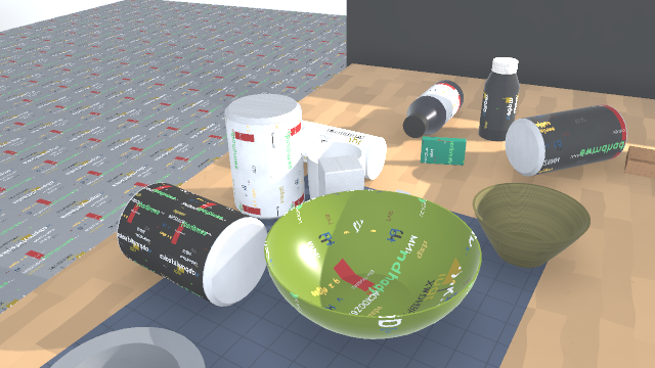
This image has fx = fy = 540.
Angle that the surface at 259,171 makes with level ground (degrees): 90°
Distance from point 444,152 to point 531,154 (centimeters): 9.8 cm
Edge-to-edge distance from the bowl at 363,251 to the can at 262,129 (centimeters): 6.9 cm
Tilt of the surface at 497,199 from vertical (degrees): 29°
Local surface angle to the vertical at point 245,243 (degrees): 0°
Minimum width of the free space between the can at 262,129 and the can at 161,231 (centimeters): 5.6 cm
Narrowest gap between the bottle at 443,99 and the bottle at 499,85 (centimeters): 3.7 cm
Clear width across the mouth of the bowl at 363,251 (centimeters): 15.9 cm
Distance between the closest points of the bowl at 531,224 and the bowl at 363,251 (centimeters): 3.1 cm
